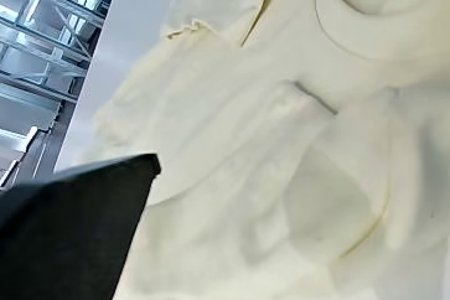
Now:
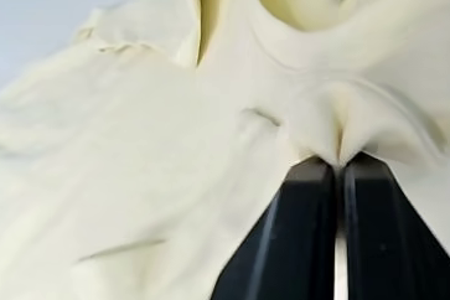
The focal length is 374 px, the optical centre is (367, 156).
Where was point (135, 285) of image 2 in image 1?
[226, 258]
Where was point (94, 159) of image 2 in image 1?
[200, 140]
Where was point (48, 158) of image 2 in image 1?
[168, 145]
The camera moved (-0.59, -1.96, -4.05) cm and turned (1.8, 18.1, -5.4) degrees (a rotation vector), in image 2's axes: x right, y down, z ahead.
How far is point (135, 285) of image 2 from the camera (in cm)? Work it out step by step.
Same point in image 1: (226, 258)
Lens distortion: small
Without the rotation = (226, 258) rotated by (-1.8, -18.1, 5.4) degrees = (52, 270)
Shift in x = 52 - 135 = -83 px
Pixels from centre = 52 - 367 = -315 px
Depth = (focal length * move right - pixels from centre * move ahead) / shift = (374 * (-0.59) - (-315) * (-4.05)) / (-83) = (-220.66 - 1275.75) / (-83) = -1496.41 / (-83) = 18.0 cm
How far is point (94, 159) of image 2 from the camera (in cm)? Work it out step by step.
Same point in image 1: (200, 140)
Lens distortion: small
Without the rotation = (200, 140) rotated by (-1.8, -18.1, 5.4) degrees = (32, 124)
Shift in x = 32 - 94 = -62 px
Pixels from centre = 32 - 367 = -335 px
Depth = (focal length * move right - pixels from centre * move ahead) / shift = (374 * (-0.59) - (-335) * (-4.05)) / (-62) = (-220.66 - 1356.75) / (-62) = -1577.41 / (-62) = 25.4 cm
